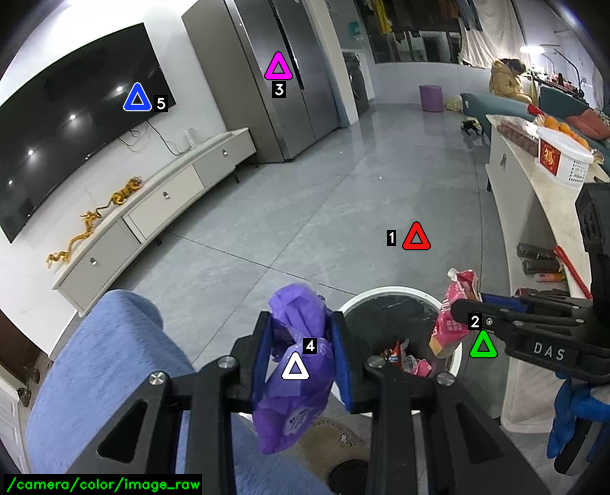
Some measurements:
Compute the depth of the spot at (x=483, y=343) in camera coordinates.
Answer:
0.491 m
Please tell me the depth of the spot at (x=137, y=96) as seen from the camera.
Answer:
1.033 m
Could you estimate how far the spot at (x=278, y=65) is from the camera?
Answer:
1.331 m
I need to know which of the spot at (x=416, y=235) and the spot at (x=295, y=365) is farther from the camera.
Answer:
the spot at (x=416, y=235)
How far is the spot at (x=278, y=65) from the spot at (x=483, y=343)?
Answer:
2.021 m
